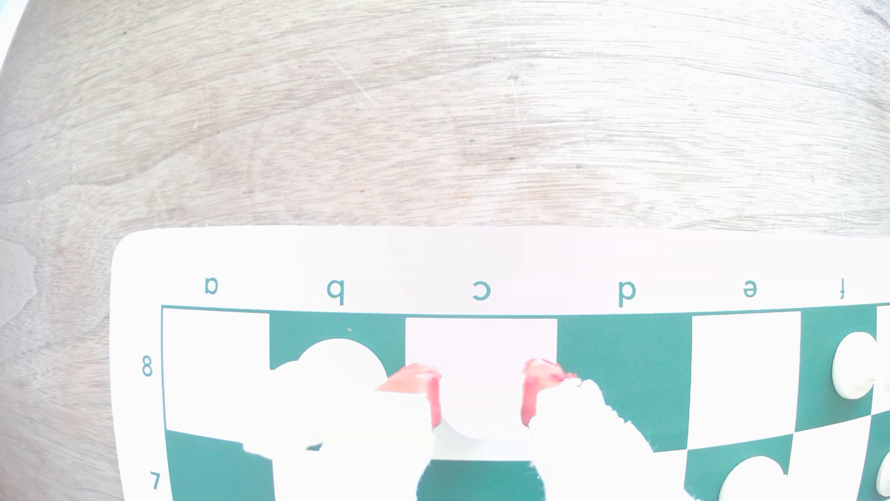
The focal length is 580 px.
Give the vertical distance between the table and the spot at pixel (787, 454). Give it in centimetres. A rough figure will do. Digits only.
0
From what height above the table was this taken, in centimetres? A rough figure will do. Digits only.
15
